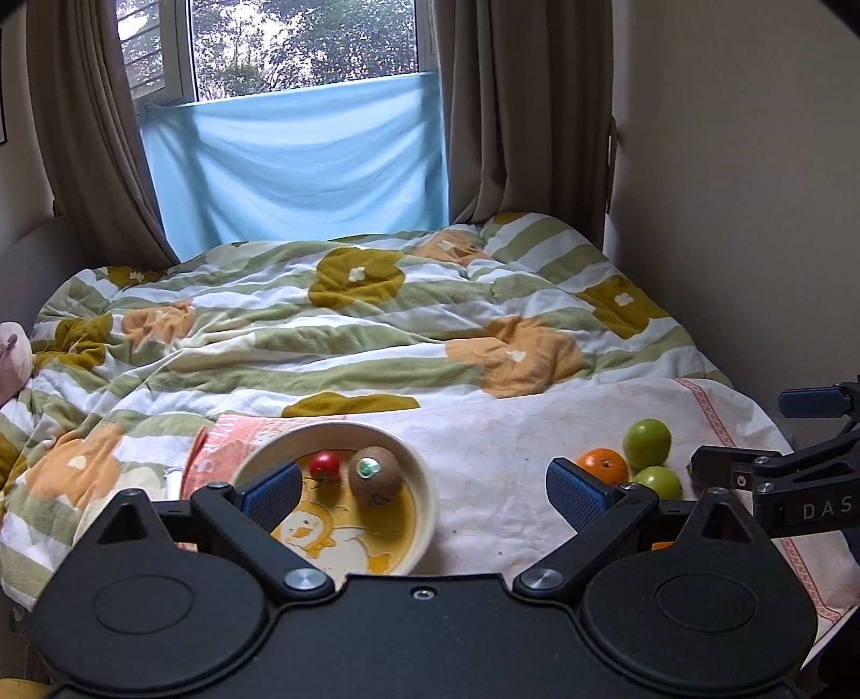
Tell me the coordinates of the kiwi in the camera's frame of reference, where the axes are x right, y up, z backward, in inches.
(-1.7, -3.3, -13.6)

